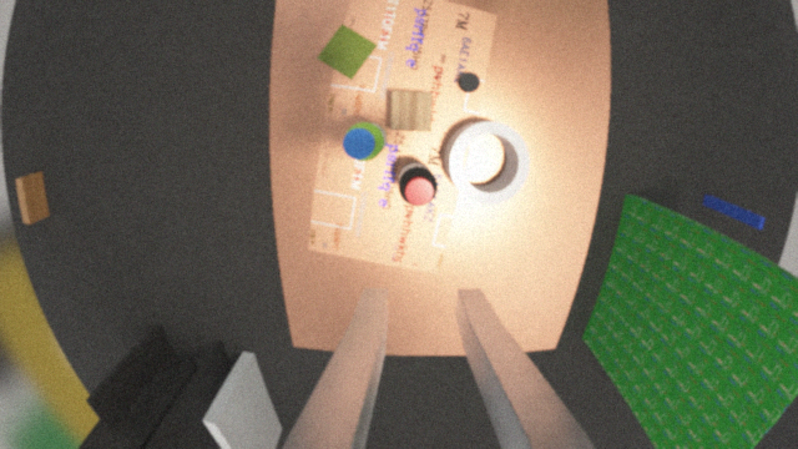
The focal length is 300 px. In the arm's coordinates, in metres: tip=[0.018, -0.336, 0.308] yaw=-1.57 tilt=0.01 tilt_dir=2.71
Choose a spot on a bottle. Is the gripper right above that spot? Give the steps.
Bottle: pixel (417, 183)
Going straight down, the gripper lands at: (409, 191)
Offset right in the picture: about 0.007 m
Offset up in the picture: about 0.008 m
Picture right, in the arm's axes = (cos(yaw), sin(yaw)) = (cos(-1.57), sin(-1.57)) = (0.001, -1.000)
Picture up, in the arm's axes = (-sin(yaw), cos(yaw)) = (1.000, 0.001)
Move = offset right * picture right + offset up * picture up = 0.007 * (0.001, -1.000) + 0.008 * (1.000, 0.001) = (0.008, -0.007) m
Goal = tip + move = (0.018, -0.336) + (0.008, -0.007) = (0.026, -0.343) m
Distance to move = sqrt(0.008^2 + (-0.007)^2) = 0.011 m
Lined up (within 0.02 m)? 0.011 < 0.02, so yes
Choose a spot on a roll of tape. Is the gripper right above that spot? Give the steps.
Roll of tape: pixel (511, 168)
Going straight down, the gripper lands at: (409, 191)
Offset right in the picture: about 0.141 m
Offset up in the picture: about 0.021 m
Picture right, in the arm's axes = (cos(yaw), sin(yaw)) = (cos(-1.57), sin(-1.57)) = (0.001, -1.000)
Picture up, in the arm's axes = (-sin(yaw), cos(yaw)) = (1.000, 0.001)
Move = offset right * picture right + offset up * picture up = 0.141 * (0.001, -1.000) + 0.021 * (1.000, 0.001) = (0.021, -0.141) m
Goal = tip + move = (0.018, -0.336) + (0.021, -0.141) = (0.039, -0.477) m
Distance to move = sqrt(0.021^2 + (-0.141)^2) = 0.143 m
Lined up (within 0.02 m)? 0.143 >= 0.02, so no
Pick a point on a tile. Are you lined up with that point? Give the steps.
Tile: pixel (347, 51)
Going straight down, the gripper lands at: (409, 191)
Offset right in the picture: about -0.087 m
Offset up in the picture: about 0.177 m
Picture right, in the arm's axes = (cos(yaw), sin(yaw)) = (cos(-1.57), sin(-1.57)) = (0.001, -1.000)
Picture up, in the arm's axes = (-sin(yaw), cos(yaw)) = (1.000, 0.001)
Move = offset right * picture right + offset up * picture up = -0.087 * (0.001, -1.000) + 0.177 * (1.000, 0.001) = (0.177, 0.087) m
Goal = tip + move = (0.018, -0.336) + (0.177, 0.087) = (0.195, -0.249) m
Distance to move = sqrt(0.177^2 + 0.087^2) = 0.197 m
Lined up (within 0.02 m)? 0.197 >= 0.02, so no
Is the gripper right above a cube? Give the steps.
Cube: pixel (412, 111)
Going straight down, the gripper lands at: (409, 191)
Offset right in the picture: about 0.001 m
Offset up in the picture: about 0.088 m
Picture right, in the arm's axes = (cos(yaw), sin(yaw)) = (cos(-1.57), sin(-1.57)) = (0.001, -1.000)
Picture up, in the arm's axes = (-sin(yaw), cos(yaw)) = (1.000, 0.001)
Move = offset right * picture right + offset up * picture up = 0.001 * (0.001, -1.000) + 0.088 * (1.000, 0.001) = (0.088, -0.001) m
Goal = tip + move = (0.018, -0.336) + (0.088, -0.001) = (0.106, -0.337) m
Distance to move = sqrt(0.088^2 + (-0.001)^2) = 0.088 m
Lined up (within 0.02 m)? 0.088 >= 0.02, so no
